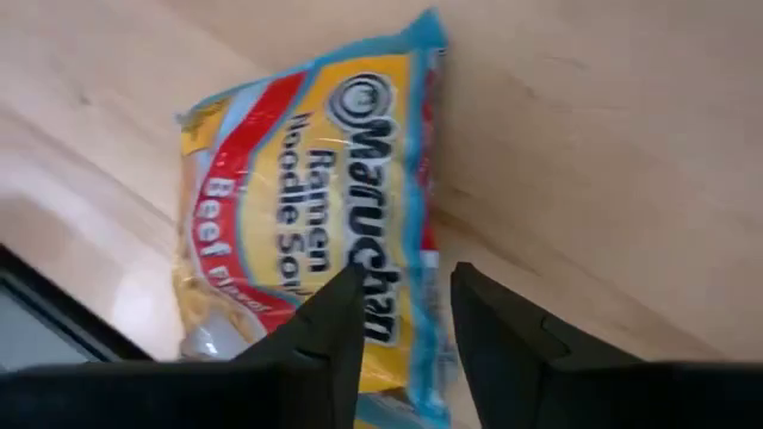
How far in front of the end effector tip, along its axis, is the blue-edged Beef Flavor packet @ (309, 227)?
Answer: 0.010 m.
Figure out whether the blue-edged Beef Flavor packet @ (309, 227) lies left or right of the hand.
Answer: Left.
